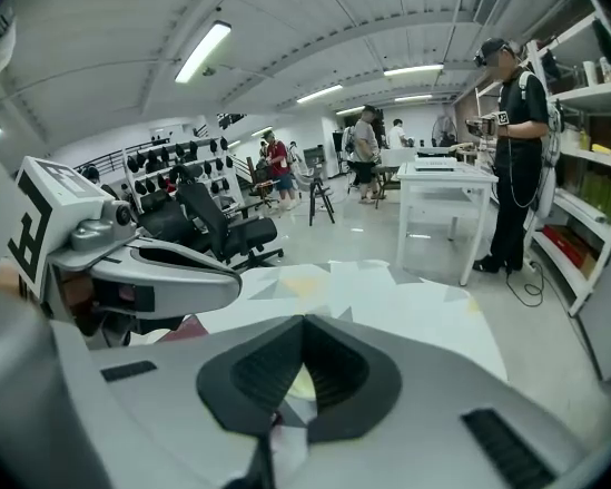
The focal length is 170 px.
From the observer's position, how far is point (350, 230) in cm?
213.2

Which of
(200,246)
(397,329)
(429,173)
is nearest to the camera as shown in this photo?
(397,329)

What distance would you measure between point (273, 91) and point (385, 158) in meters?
3.464

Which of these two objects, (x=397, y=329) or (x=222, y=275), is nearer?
(x=222, y=275)

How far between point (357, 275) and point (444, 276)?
1.296 meters

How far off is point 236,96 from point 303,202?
2933 mm

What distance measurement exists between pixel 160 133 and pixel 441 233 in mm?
11641

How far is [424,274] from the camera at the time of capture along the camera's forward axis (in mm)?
1197

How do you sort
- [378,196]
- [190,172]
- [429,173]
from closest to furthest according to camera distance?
[429,173] → [190,172] → [378,196]

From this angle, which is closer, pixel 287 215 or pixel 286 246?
pixel 286 246

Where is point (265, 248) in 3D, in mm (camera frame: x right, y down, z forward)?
(-514, 59, 2118)

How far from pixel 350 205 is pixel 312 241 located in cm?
133.0

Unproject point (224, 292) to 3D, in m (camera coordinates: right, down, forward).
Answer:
(-0.057, 0.034, 0.111)

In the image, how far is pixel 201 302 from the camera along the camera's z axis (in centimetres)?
10.0

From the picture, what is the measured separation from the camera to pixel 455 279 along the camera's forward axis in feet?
3.476

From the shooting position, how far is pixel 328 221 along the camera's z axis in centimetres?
251.0

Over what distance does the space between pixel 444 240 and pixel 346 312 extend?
1.882m

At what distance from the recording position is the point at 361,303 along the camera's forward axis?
10.73 inches

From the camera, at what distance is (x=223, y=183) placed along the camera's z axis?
3.195m

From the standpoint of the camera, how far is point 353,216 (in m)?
2.494

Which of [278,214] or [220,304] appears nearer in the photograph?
[220,304]

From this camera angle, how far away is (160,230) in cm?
144.7

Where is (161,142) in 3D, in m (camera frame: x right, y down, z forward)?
(-7.775, -5.403, 6.404)
